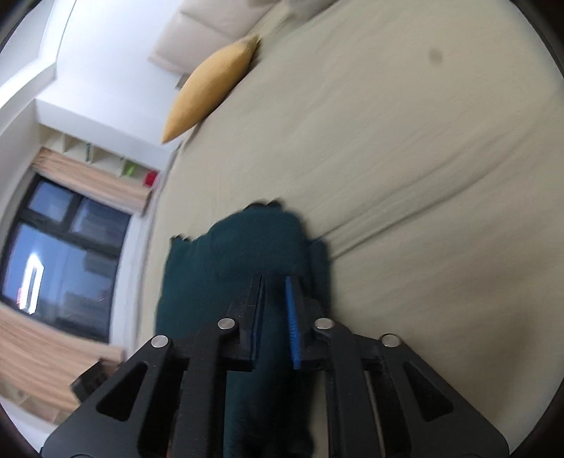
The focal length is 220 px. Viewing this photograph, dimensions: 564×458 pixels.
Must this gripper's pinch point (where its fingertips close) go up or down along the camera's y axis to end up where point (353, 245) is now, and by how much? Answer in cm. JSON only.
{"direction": "up", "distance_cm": 2.7}

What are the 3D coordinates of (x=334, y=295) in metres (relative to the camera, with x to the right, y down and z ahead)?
(0.030, 0.036, 0.107)

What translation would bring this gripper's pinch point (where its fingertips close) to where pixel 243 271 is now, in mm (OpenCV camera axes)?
(-22, -7, 9)

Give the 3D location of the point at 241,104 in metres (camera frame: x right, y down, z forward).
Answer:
(-0.063, -0.224, 0.355)

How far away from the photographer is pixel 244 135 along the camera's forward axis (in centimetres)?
28.2

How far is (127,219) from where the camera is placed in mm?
2386

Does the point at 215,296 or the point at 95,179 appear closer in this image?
the point at 215,296

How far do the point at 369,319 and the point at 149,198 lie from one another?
2925 millimetres

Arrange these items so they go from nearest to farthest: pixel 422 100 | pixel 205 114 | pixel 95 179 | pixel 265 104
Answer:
1. pixel 422 100
2. pixel 265 104
3. pixel 205 114
4. pixel 95 179

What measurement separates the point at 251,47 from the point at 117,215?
8.956ft

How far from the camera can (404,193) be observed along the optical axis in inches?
3.63

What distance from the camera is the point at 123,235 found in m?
2.313

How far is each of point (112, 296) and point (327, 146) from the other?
286.6 centimetres

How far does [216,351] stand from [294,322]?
0.032 m

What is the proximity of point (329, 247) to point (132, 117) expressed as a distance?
2.483m

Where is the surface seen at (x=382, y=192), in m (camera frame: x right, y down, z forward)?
(0.055, -0.017, 0.102)

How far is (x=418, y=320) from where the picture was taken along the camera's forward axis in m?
0.069

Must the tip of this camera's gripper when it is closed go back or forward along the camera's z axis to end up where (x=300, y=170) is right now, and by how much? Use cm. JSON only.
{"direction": "forward", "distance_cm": 3.2}

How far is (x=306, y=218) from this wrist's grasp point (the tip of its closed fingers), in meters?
0.046

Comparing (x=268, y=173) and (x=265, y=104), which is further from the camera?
(x=265, y=104)

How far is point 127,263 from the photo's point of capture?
2169mm

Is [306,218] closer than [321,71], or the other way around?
[306,218]

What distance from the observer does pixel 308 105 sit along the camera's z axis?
0.595 ft

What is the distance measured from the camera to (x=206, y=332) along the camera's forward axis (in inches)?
2.78

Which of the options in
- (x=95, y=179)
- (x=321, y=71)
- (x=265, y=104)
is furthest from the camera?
(x=95, y=179)

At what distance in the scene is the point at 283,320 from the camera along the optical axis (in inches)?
4.30

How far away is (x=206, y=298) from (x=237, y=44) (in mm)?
735
